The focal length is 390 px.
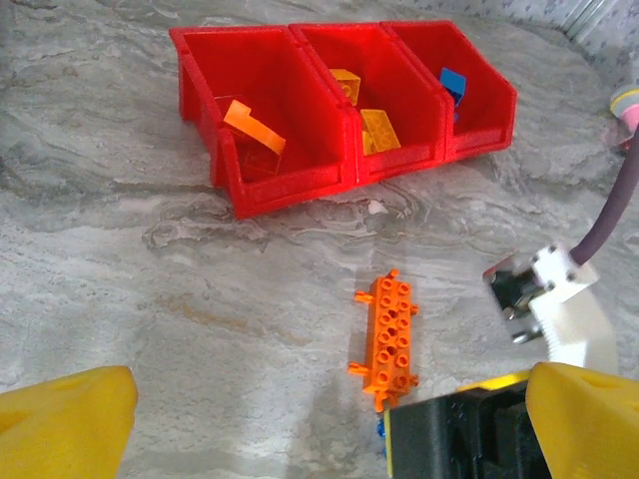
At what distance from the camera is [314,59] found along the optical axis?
0.382 m

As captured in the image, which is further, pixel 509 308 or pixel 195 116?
pixel 195 116

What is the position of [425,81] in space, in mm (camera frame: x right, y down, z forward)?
(109, -170, 417)

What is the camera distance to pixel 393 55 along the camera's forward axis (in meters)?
0.440

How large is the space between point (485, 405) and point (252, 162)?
28.1cm

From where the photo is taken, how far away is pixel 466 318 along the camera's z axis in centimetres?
37.2

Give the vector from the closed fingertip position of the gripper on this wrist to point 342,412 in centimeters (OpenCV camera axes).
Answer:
(1.3, 9.6, 20.4)

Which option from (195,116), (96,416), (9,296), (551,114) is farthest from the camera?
(551,114)

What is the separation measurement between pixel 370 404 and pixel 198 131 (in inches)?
12.06

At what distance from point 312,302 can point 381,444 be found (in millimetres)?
122

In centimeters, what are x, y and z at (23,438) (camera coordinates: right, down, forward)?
(-4.8, 3.1, 6.1)

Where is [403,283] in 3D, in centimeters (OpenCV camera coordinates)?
(7.0, 3.8, 34.4)

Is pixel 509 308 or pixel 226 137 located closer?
pixel 509 308

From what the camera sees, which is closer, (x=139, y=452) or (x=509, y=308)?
(x=509, y=308)

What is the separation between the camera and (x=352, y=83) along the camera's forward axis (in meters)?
0.449

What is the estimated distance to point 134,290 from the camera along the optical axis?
0.300 metres

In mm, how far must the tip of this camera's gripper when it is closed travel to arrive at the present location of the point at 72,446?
53

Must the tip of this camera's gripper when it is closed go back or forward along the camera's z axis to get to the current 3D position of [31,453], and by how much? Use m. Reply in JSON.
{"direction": "back", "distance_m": 0.030}

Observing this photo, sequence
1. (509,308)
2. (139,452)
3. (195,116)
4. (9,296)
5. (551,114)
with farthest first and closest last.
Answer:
(551,114) > (195,116) > (9,296) > (139,452) > (509,308)

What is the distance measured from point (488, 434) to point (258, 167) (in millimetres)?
284

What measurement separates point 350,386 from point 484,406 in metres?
0.155

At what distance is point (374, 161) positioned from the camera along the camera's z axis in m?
0.385

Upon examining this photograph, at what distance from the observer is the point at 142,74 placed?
0.419 m

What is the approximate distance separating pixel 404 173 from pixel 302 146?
112mm

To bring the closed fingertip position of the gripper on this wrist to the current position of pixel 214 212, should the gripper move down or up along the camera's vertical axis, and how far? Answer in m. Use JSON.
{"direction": "up", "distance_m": 0.061}

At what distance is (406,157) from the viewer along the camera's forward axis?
1.336 ft

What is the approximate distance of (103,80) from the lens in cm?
39.9
